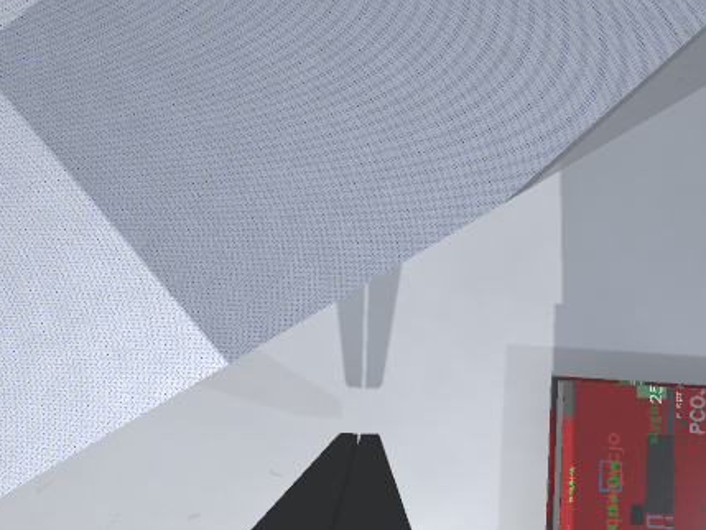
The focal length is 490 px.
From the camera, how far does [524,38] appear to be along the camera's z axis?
1112 mm

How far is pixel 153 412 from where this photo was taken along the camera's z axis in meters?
0.168

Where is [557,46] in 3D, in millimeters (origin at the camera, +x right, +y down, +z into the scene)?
(478, -510, 1100)

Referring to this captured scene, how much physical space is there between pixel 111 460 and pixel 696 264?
20.4 centimetres

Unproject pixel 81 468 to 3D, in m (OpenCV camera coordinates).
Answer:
(-0.087, 0.066, 0.169)

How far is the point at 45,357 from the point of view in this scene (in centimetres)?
115.7

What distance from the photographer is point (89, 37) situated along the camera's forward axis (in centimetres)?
123.3

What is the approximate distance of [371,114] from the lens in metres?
1.134

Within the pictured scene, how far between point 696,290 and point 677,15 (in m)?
1.276

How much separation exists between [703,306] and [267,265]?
3.341 feet

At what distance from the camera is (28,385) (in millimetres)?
1154

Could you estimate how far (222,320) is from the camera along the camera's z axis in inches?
44.08

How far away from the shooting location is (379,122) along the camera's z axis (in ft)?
3.705

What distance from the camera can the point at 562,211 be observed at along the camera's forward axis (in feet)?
0.522

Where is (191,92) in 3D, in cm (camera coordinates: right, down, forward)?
(-36.6, -39.7, 118.9)
